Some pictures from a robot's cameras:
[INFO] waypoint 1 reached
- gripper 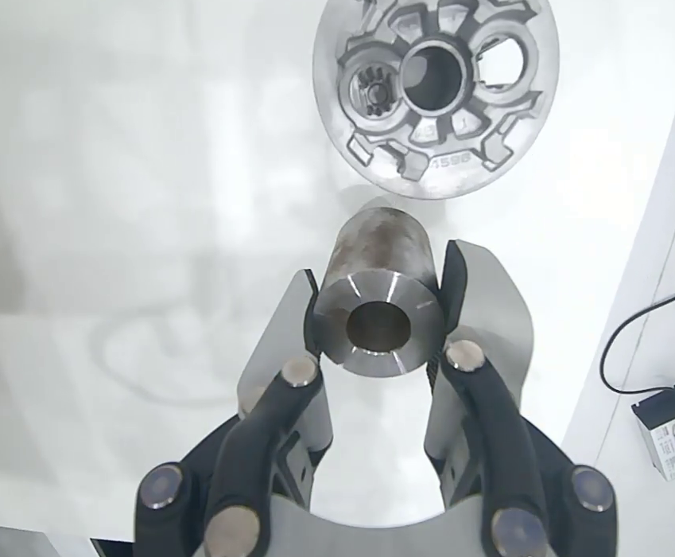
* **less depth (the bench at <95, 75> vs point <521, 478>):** point <521, 478>
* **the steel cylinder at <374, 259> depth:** 10.6cm
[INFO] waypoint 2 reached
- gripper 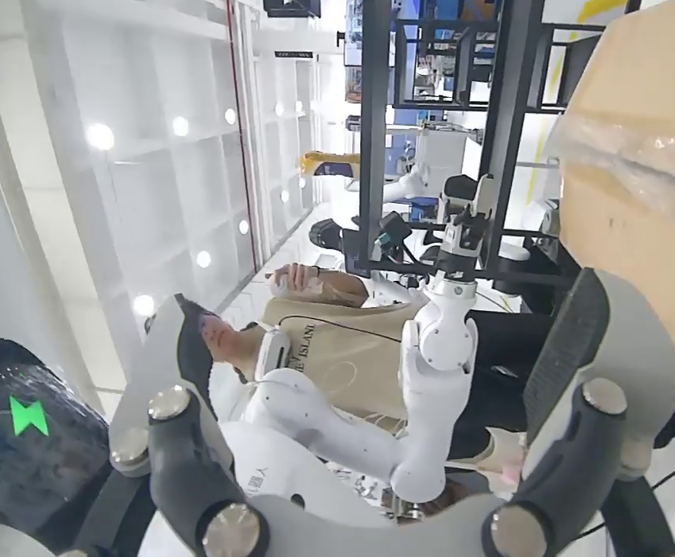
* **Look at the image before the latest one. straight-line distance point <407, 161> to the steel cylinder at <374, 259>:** 2.8cm
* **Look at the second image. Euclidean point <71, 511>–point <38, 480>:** 5.0cm
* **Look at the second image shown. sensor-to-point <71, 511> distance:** 44.6cm
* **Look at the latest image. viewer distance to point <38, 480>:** 42.9cm
